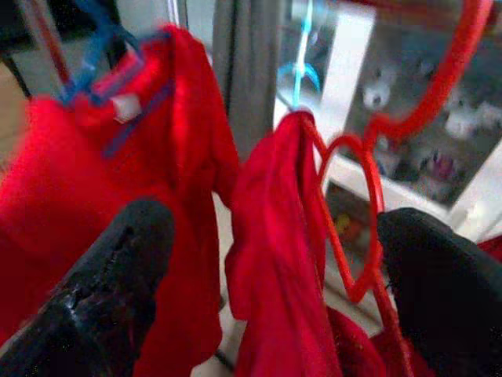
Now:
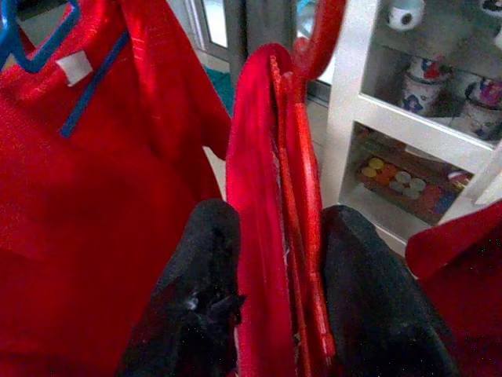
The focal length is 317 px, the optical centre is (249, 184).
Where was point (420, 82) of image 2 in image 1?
[385, 153]
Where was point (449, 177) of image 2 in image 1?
hidden
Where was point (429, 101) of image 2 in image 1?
[391, 168]
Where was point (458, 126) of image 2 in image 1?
[417, 190]
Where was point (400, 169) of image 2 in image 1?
[367, 225]
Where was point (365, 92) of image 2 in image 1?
[340, 155]
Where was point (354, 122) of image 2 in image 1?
[329, 181]
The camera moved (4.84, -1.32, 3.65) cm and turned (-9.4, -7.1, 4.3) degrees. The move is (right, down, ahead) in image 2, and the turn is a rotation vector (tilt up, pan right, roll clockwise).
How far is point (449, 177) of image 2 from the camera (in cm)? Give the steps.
Same point in image 1: hidden, so can't triangulate
Estimated depth ~ 72.1 cm
